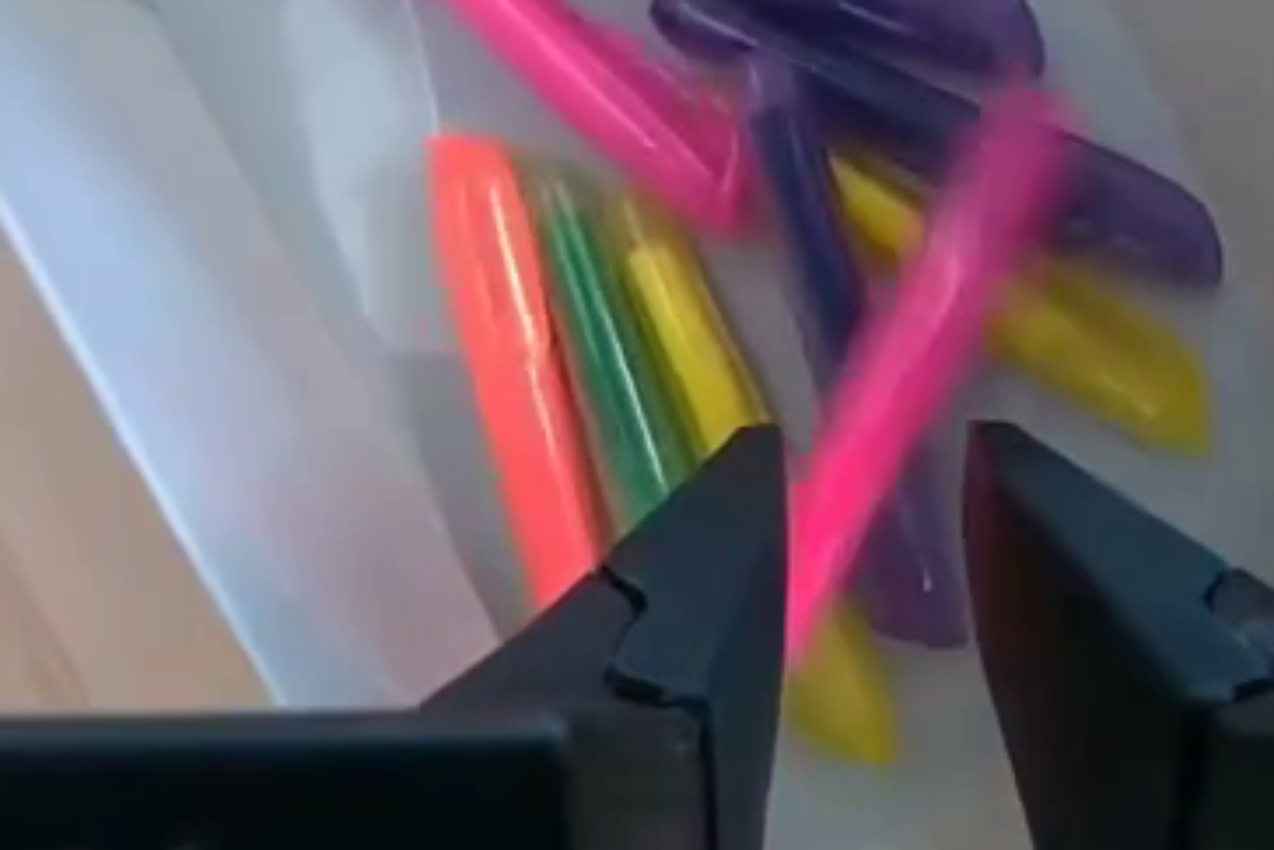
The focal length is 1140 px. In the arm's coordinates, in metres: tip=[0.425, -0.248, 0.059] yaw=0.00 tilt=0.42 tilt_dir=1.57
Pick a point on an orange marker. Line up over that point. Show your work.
Orange marker: pixel (488, 236)
Spot straight below the gripper: (849, 426)
Error right in the picture ≈ -0.050 m
Error up in the picture ≈ 0.026 m
Picture right, in the arm's axes = (cos(yaw), sin(yaw)) = (cos(0.00), sin(0.00)) = (1.000, 0.000)
Picture up, in the arm's axes = (-sin(yaw), cos(yaw)) = (0.000, 1.000)
Move = error right * picture right + error up * picture up = -0.050 * (1.000, 0.000) + 0.026 * (0.000, 1.000) = (-0.050, 0.026) m
Target = tip + move = (0.425, -0.248) + (-0.050, 0.026) = (0.375, -0.222) m
Length of the move = sqrt((-0.050)^2 + 0.026^2) = 0.056 m
Lined up already (within 0.02 m)? 0.056 >= 0.02, so no
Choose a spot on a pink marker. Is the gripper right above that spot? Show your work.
Pink marker: pixel (628, 103)
Spot straight below the gripper: (849, 426)
Error right in the picture ≈ -0.031 m
Error up in the picture ≈ 0.044 m
Picture right, in the arm's axes = (cos(yaw), sin(yaw)) = (cos(0.00), sin(0.00)) = (1.000, 0.000)
Picture up, in the arm's axes = (-sin(yaw), cos(yaw)) = (0.000, 1.000)
Move = error right * picture right + error up * picture up = -0.031 * (1.000, 0.000) + 0.044 * (0.000, 1.000) = (-0.031, 0.044) m
Target = tip + move = (0.425, -0.248) + (-0.031, 0.044) = (0.394, -0.204) m
Length of the move = sqrt((-0.031)^2 + 0.044^2) = 0.054 m
Lined up (within 0.02 m)? 0.054 >= 0.02, so no
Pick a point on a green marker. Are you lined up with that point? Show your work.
Green marker: pixel (642, 463)
Spot straight below the gripper: (849, 426)
Error right in the picture ≈ -0.028 m
Error up in the picture ≈ -0.004 m
Picture right, in the arm's axes = (cos(yaw), sin(yaw)) = (cos(0.00), sin(0.00)) = (1.000, 0.000)
Picture up, in the arm's axes = (-sin(yaw), cos(yaw)) = (0.000, 1.000)
Move = error right * picture right + error up * picture up = -0.028 * (1.000, 0.000) + (-0.004) * (0.000, 1.000) = (-0.028, -0.004) m
Target = tip + move = (0.425, -0.248) + (-0.028, -0.004) = (0.397, -0.252) m
Length of the move = sqrt((-0.028)^2 + (-0.004)^2) = 0.028 m
Lined up (within 0.02 m)? 0.028 >= 0.02, so no
